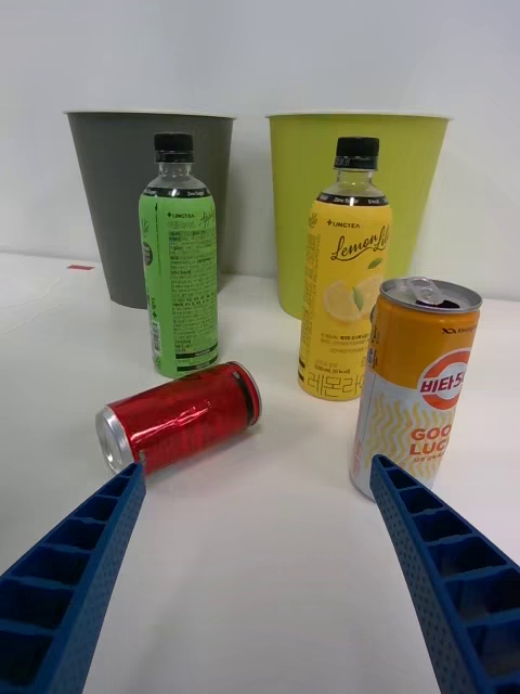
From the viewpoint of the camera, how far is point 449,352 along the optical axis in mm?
211

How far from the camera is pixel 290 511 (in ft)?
0.855

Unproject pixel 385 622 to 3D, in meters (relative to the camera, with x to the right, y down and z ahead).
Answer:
(0.060, 0.131, 0.201)

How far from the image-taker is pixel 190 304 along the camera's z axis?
0.364 m

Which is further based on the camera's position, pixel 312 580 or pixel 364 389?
pixel 364 389

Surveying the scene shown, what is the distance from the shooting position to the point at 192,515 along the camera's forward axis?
0.255 metres

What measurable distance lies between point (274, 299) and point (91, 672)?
1.557 feet

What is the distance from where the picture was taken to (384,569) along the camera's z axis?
0.226 metres

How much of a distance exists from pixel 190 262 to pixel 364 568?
9.87 inches

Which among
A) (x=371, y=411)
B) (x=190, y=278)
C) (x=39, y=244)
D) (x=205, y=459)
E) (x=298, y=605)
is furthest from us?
(x=39, y=244)

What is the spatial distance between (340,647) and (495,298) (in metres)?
0.571

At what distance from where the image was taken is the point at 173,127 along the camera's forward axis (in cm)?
44.0

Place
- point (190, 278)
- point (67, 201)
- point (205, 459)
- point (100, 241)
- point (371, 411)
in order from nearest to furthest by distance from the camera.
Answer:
point (371, 411) → point (205, 459) → point (190, 278) → point (100, 241) → point (67, 201)

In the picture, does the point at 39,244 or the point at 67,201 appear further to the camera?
the point at 39,244

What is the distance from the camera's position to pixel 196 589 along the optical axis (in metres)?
0.214

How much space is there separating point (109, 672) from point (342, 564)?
0.121 meters

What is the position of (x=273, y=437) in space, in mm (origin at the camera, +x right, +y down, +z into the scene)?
(11, 68, 324)

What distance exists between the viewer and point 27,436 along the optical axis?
1.040 ft

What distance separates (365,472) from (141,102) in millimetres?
591

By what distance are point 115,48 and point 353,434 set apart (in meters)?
0.598

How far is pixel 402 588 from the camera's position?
21.6 cm

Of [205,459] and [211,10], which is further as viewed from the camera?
[211,10]

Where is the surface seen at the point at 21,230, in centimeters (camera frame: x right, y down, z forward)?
(-42.0, -20.8, 74.5)
